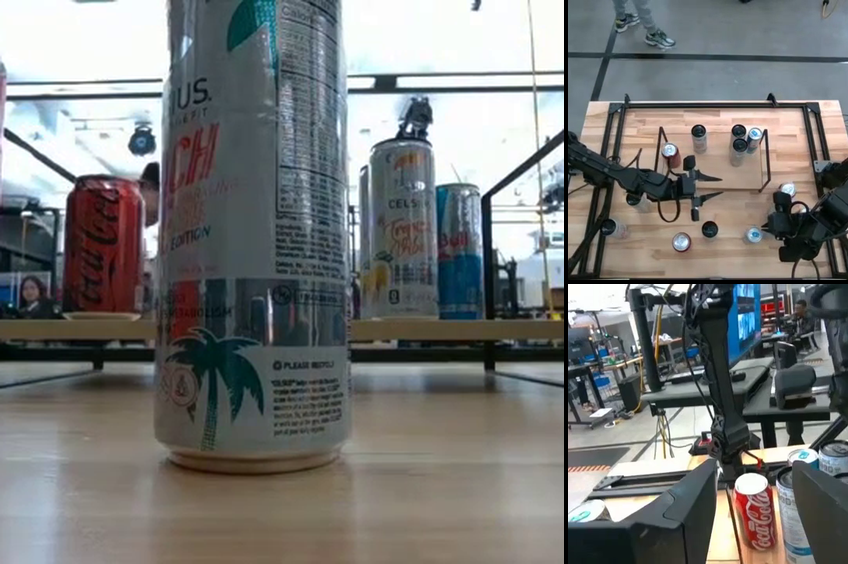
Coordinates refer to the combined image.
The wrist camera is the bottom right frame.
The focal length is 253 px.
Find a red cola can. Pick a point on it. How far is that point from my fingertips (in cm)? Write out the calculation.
Where the fingertips would meet: pixel (755, 470), depth ≈ 11.0 cm
Red cola can: pixel (751, 513), depth ≈ 39.0 cm
Ahead = object depth - fingertip depth = 39.0 - 11.0 = 28.0 cm
Right of the fingertips ≈ 2.1 cm
Down from the fingertips ≈ 11.5 cm
Total distance = sqrt(ahead^2 + right^2 + down^2) = sqrt(28.0^2 + 2.1^2 + 11.5^2) = 30.3 cm
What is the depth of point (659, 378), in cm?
104.8
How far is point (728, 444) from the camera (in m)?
0.547
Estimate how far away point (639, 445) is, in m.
3.041
